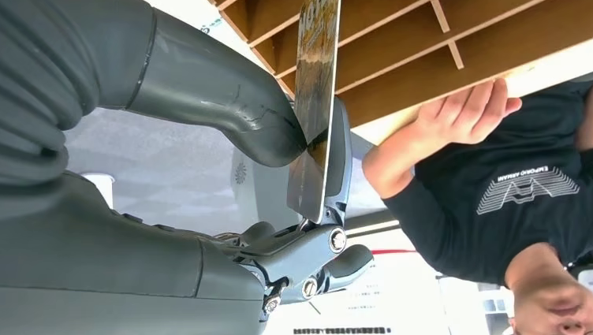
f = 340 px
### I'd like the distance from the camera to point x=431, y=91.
20.8 cm or so.

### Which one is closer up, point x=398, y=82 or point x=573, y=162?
Point x=398, y=82, by the look of it.

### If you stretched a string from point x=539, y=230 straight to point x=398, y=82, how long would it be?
Around 70.4 cm.

